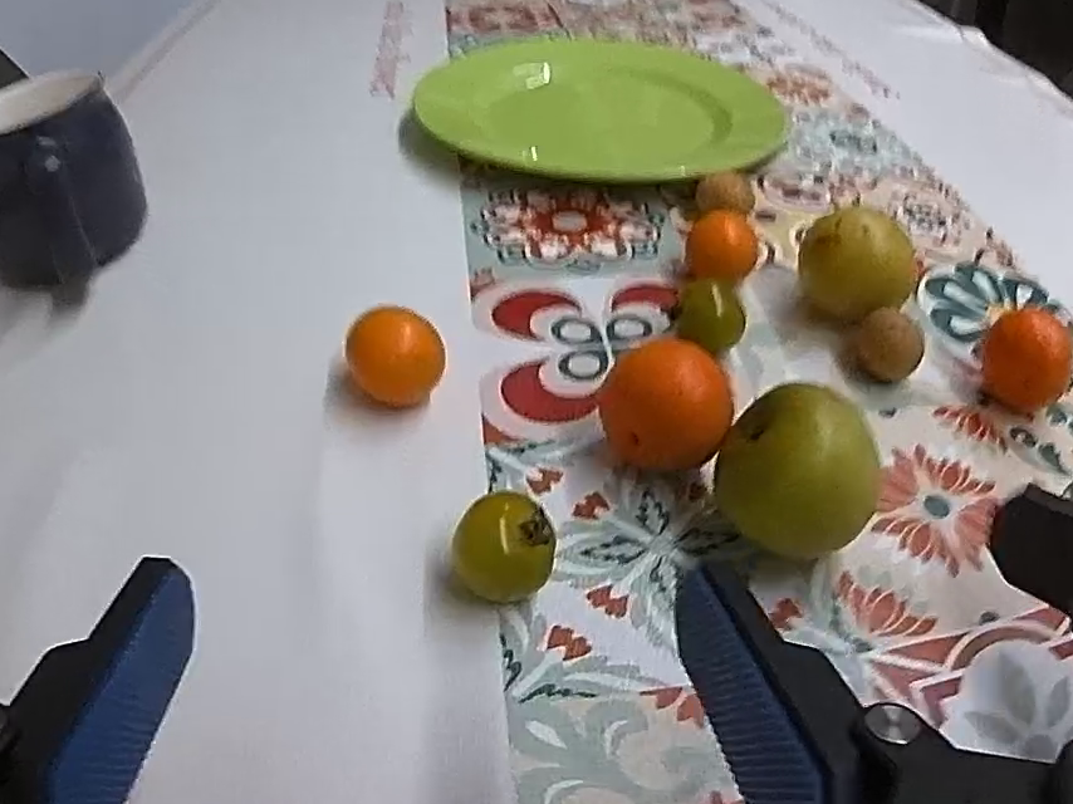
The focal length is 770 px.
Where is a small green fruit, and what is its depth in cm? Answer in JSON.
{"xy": [501, 547], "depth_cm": 19.3}
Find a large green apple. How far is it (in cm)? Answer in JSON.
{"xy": [797, 471], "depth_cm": 18.2}
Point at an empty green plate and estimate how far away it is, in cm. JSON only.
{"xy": [599, 107], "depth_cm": 44.8}
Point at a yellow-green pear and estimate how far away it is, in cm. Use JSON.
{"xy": [857, 264], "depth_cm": 25.6}
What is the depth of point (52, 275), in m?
0.336
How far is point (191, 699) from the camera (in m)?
0.186
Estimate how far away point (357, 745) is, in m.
0.176
